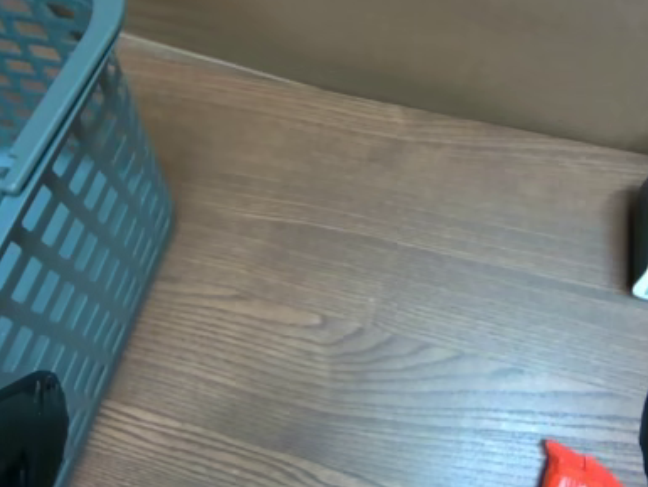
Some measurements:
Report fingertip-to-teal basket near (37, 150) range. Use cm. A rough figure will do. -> 25
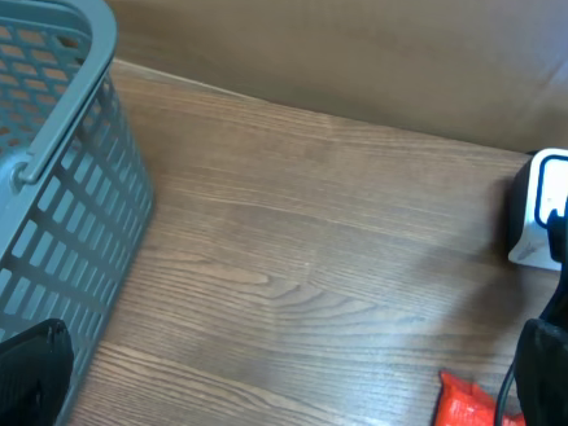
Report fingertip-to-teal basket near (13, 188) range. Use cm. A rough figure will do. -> 26
